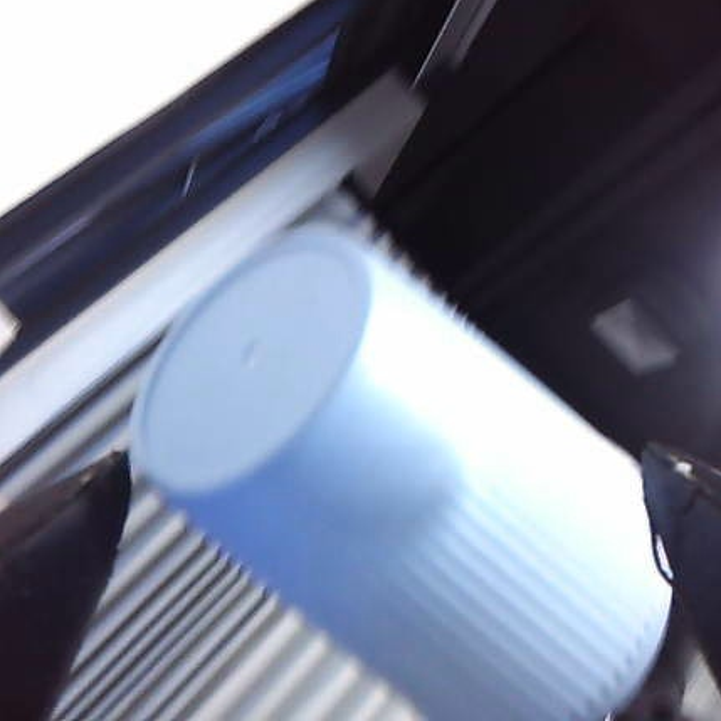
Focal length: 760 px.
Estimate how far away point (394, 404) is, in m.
0.15
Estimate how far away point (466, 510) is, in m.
0.14
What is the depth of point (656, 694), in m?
0.17
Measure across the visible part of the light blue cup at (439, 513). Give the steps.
Actual size ≈ 13.1 cm
Edges: (190, 308), (641, 678)
Size in pixels = √((641 − 190)² + (678 − 308)²) = 583 px
